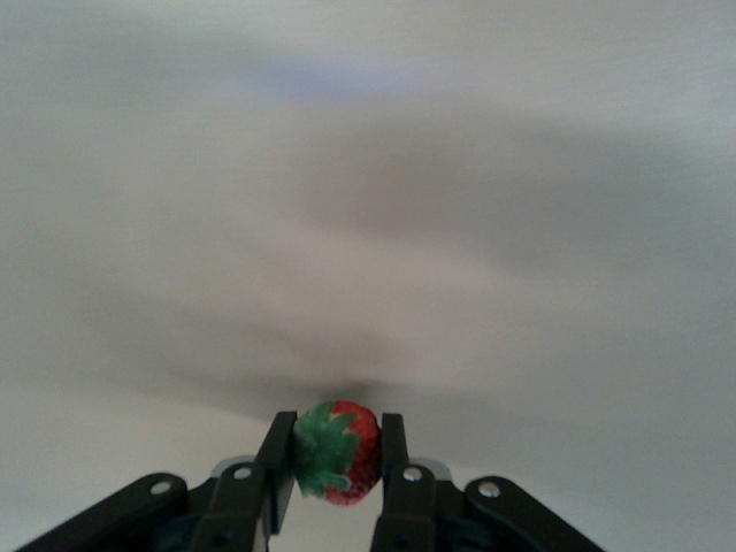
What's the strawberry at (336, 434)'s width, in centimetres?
The strawberry at (336, 434): about 2.6 centimetres.
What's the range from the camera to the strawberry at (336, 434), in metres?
0.134 metres, roughly.
